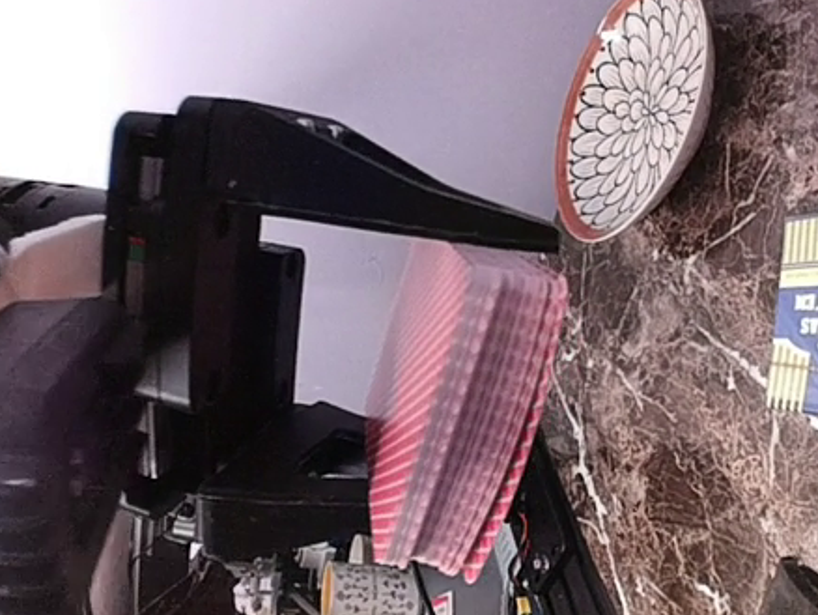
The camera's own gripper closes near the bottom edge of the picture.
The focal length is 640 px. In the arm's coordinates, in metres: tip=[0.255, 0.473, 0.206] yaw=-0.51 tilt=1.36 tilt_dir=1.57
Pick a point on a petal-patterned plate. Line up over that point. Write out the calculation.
Petal-patterned plate: at (635, 116)
Where the gripper would land: (502, 612)
Error right in the image ≈ -0.157 m, ignoring height (the point only appears right of the landing spot because of the viewpoint)
Error up in the image ≈ 0.356 m
Image right, in the arm's axes = (cos(yaw), sin(yaw)) = (cos(-0.51), sin(-0.51)) = (0.873, -0.488)
Image up, in the arm's axes = (-sin(yaw), cos(yaw)) = (0.488, 0.873)
Move = error right · image right + error up · image up = -0.157 · (0.873, -0.488) + 0.356 · (0.488, 0.873) = (0.037, 0.387) m
Target = tip + move = (0.255, 0.473) + (0.037, 0.387) = (0.292, 0.860) m
Length of the move = √(0.037² + 0.387²) = 0.389 m
Lined up to begin with (within 0.02 m)? 0.389 ≥ 0.02, so no
